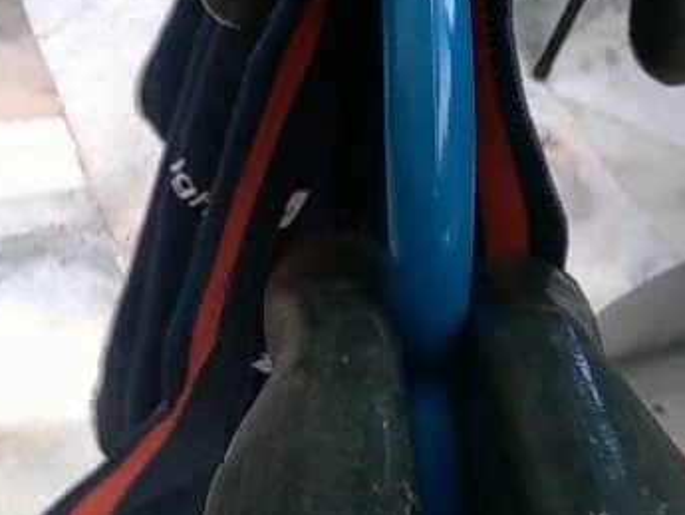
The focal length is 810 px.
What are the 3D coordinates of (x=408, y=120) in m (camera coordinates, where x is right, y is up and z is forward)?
(0.007, 0.014, 0.080)

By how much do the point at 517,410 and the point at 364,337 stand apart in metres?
0.016

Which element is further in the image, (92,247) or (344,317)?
(92,247)

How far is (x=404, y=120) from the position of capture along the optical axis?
8.1cm

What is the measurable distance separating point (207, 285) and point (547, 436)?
0.094 meters

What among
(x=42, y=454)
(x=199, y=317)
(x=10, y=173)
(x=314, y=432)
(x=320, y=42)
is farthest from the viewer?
(x=10, y=173)

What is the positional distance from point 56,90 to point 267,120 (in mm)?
980

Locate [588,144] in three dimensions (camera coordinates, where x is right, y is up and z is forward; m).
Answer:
(0.346, 0.159, 1.114)

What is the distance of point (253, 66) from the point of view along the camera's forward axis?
11.6 cm

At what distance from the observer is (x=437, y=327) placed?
8.2 centimetres

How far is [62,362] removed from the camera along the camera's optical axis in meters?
0.843

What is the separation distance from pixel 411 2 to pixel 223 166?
6.0 cm

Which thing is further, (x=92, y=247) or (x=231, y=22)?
(x=92, y=247)

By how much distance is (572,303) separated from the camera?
0.082 m

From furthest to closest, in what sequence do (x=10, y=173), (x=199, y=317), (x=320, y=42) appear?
(x=10, y=173) > (x=199, y=317) > (x=320, y=42)

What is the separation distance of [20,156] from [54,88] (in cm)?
11.0

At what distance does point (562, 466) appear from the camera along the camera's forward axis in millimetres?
60

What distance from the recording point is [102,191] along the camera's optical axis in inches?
37.51

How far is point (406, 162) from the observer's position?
81 millimetres

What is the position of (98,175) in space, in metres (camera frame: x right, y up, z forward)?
(-0.291, 0.098, 0.963)

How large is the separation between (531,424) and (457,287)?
2.1cm

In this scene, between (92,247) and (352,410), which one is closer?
(352,410)

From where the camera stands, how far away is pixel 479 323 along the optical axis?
80mm
